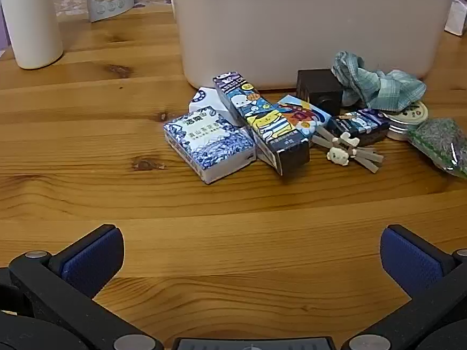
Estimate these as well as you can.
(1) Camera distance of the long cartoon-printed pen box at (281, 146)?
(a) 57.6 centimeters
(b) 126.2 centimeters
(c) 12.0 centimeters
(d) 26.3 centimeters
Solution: d
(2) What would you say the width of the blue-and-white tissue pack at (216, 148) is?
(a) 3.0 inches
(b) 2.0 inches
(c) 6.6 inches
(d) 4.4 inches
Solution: b
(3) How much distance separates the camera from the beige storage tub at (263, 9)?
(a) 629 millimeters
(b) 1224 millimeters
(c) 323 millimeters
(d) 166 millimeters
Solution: c
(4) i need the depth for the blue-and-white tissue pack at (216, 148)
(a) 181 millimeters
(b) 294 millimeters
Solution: b
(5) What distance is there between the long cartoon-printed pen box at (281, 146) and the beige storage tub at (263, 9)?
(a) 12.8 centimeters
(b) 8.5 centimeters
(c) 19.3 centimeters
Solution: a
